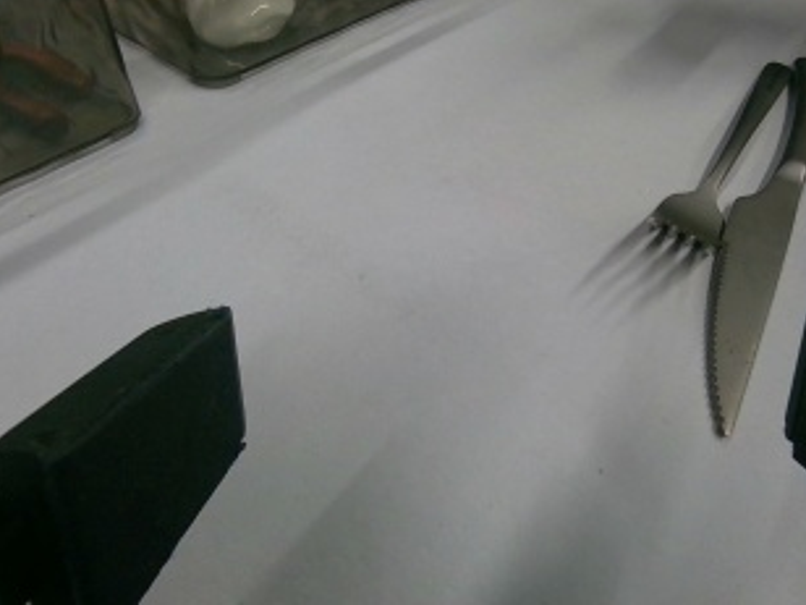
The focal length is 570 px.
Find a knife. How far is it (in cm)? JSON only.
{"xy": [762, 218], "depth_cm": 19.7}
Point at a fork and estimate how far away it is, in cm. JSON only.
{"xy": [689, 218], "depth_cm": 19.3}
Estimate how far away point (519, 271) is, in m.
0.172
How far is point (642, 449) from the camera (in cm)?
14.0
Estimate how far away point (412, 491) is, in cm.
12.6
